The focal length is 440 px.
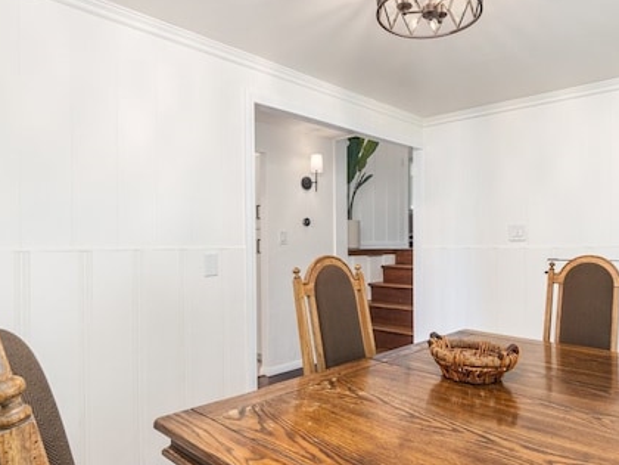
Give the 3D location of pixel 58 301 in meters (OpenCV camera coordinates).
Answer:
(-1.11, 0.32, 2.15)

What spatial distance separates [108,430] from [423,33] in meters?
2.60

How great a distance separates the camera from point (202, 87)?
2.65 meters

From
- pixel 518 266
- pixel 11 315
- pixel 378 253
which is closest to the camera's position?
pixel 11 315

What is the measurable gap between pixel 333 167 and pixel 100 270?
2884 mm

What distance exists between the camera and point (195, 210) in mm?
2604

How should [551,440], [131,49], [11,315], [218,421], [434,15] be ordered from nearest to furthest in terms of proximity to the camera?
[551,440] → [218,421] → [434,15] → [11,315] → [131,49]

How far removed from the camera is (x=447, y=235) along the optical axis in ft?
12.9

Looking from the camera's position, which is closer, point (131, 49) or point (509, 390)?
point (509, 390)

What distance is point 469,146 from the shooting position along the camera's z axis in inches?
149

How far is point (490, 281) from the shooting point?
3.58m

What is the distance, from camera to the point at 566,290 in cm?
217

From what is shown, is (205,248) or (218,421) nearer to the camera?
(218,421)

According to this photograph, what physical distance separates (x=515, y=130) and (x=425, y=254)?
1341 mm

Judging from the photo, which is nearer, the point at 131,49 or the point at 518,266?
the point at 131,49

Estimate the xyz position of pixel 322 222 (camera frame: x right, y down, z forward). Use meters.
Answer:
(0.15, -0.10, 4.69)

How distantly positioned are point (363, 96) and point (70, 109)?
207 cm

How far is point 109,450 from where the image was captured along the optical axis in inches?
88.8

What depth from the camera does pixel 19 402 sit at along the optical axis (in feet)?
1.49

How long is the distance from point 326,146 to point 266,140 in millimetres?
731

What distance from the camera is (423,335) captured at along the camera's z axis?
4053 millimetres

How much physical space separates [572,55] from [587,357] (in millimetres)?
1911

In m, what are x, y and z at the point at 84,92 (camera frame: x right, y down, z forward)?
(-1.03, -0.65, 2.26)
